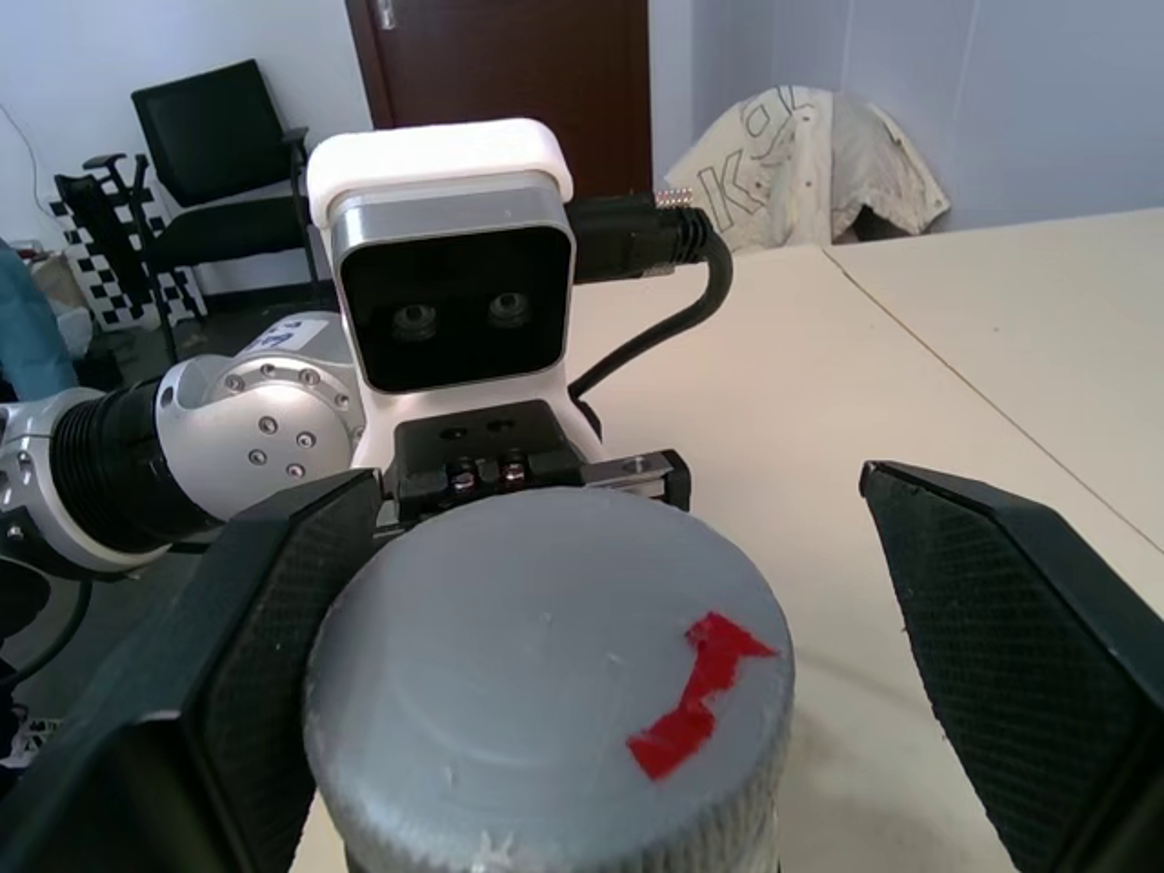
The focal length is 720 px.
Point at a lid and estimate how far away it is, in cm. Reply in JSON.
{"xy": [548, 682], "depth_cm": 6.6}
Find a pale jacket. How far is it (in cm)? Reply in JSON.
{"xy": [802, 166], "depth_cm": 119.0}
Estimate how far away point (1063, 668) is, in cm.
6.2
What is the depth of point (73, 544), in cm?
23.0
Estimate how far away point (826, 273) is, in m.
0.618
